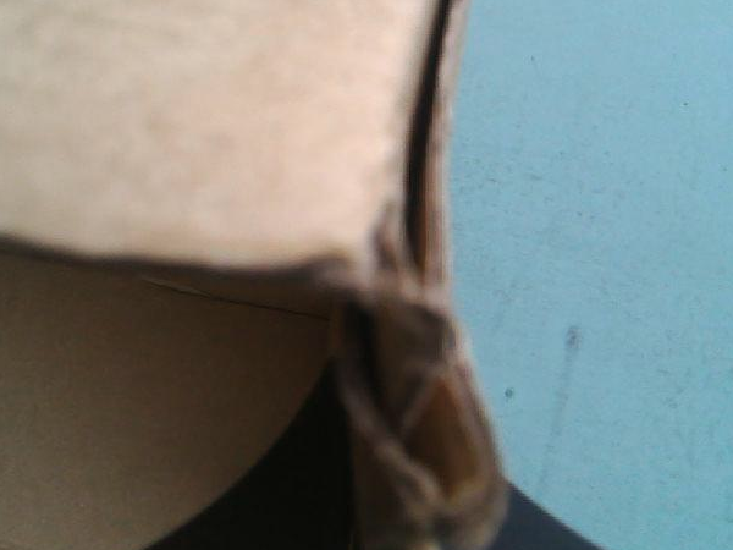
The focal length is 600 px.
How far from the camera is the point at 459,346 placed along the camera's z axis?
0.252 metres

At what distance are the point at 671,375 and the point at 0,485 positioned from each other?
25.7 cm

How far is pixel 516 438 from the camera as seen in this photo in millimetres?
242

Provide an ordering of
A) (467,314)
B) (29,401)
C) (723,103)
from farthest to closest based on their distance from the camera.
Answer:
(723,103)
(467,314)
(29,401)

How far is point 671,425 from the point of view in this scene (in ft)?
0.819

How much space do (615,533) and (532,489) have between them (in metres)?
0.034

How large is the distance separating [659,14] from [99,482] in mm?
345

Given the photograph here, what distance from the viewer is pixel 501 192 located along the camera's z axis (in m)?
0.279

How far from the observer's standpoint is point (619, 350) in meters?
0.258

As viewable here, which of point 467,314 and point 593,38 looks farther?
point 593,38

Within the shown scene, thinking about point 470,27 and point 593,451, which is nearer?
point 593,451

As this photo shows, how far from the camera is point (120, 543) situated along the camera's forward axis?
208 mm

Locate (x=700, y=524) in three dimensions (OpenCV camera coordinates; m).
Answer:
(0.127, 0.095, 0.238)

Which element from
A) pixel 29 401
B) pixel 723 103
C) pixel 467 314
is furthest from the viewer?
pixel 723 103

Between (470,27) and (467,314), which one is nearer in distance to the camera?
(467,314)

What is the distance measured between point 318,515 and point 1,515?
18.9 centimetres

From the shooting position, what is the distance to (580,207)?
28.0 cm

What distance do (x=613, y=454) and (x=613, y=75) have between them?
0.610 feet

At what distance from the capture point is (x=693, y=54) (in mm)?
315

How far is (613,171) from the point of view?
0.287 m

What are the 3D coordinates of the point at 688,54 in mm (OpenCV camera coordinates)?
(169, -116, 315)

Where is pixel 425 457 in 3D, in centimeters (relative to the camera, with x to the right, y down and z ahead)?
(0.8, 2.5, 8.4)

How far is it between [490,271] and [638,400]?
0.256 feet
